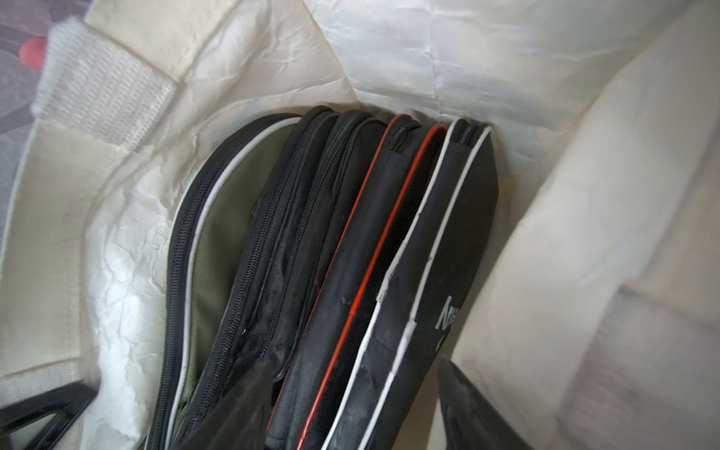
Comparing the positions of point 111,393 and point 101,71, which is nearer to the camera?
point 101,71

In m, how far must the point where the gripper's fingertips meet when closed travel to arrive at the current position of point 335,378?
0.061

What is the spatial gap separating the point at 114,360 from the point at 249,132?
0.151 meters

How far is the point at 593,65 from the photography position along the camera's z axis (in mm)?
86

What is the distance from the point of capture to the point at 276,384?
0.157m

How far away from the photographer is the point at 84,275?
137mm

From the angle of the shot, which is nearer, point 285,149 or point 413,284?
point 413,284

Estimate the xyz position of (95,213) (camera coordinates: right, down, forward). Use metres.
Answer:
(-0.133, -0.006, 0.130)

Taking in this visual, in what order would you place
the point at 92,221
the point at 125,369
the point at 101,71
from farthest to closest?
the point at 125,369
the point at 92,221
the point at 101,71

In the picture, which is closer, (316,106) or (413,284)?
(413,284)

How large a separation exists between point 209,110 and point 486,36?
136mm

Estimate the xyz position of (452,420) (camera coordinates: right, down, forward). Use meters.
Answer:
(0.032, 0.058, 0.081)

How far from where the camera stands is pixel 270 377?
0.095m

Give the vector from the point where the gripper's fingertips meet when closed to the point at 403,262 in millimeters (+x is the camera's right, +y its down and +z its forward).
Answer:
(28, -31, 48)

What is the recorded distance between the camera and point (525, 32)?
86 millimetres

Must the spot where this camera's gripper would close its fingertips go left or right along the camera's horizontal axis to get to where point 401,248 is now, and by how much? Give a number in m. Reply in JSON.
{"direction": "right", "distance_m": 0.028}

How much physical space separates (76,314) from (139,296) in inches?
1.13

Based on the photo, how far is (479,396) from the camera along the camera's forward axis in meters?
0.072

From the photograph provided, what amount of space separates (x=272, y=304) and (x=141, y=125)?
0.111m

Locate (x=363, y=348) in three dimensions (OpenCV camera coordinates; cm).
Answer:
(0.7, 6.5, 14.3)

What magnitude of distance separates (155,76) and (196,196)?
0.200 feet

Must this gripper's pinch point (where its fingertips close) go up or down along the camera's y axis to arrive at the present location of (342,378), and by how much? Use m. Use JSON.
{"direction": "down", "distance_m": 0.033}

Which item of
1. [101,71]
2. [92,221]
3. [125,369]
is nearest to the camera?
[101,71]

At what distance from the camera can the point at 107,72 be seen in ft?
0.310

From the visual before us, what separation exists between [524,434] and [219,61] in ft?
0.577

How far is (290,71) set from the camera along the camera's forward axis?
15.0 centimetres

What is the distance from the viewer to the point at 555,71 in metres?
0.095
